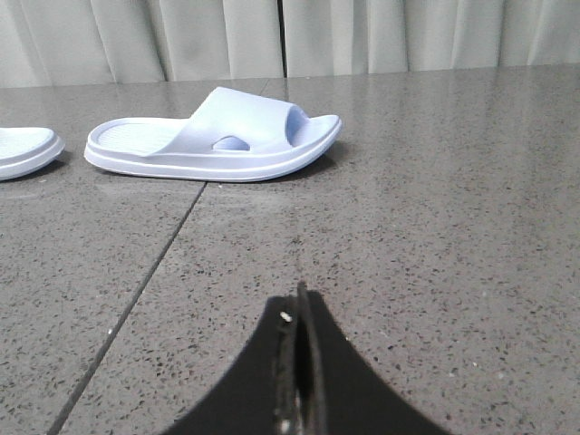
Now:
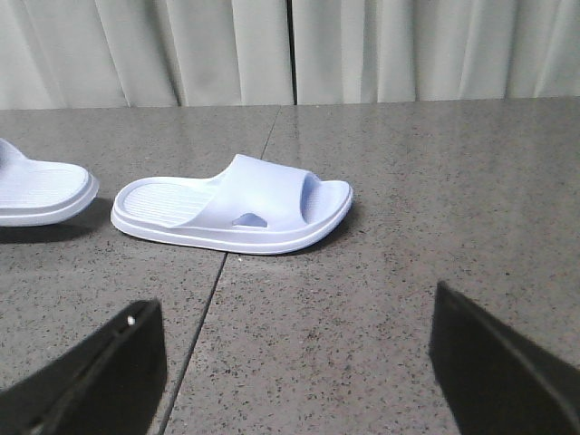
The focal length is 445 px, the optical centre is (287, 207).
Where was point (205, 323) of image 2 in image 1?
[178, 236]
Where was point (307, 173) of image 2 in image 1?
[293, 106]
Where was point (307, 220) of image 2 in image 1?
[293, 144]
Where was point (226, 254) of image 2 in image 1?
[205, 183]
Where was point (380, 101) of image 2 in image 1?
[371, 72]
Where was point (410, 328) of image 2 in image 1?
[403, 232]
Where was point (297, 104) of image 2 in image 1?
[287, 77]
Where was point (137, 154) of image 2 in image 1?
[119, 115]
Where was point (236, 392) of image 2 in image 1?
[208, 288]
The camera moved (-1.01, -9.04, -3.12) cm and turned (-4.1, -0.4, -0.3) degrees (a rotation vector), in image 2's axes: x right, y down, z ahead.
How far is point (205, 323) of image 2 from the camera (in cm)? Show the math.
Same point in image 1: (178, 236)
Lens distortion: small
Corrected for the turn = (178, 236) rotated by (4.1, 0.4, 0.3) degrees = (181, 204)
Parallax in y = 204 - 323 = -119 px
Pixels from centre = 204 - 207 = -3 px
Depth = (focal length * move down - pixels from centre * move ahead) / parallax = (445 * (-9.04) - (-3) * (-3.12)) / (-119) = (-4022.8 - 9.36) / (-119) = -4032.16 / (-119) = 33.9 cm
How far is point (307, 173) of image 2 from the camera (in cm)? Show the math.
Same point in image 1: (293, 106)
Lens distortion: small
Corrected for the turn = (293, 106) rotated by (4.1, 0.4, 0.3) degrees = (297, 72)
Parallax in y = 72 - 173 = -101 px
Pixels from centre = 72 - 207 = -135 px
Depth = (focal length * move down - pixels from centre * move ahead) / parallax = (445 * (-9.04) - (-135) * (-3.12)) / (-101) = (-4022.8 - 421.2) / (-101) = -4444 / (-101) = 44.0 cm
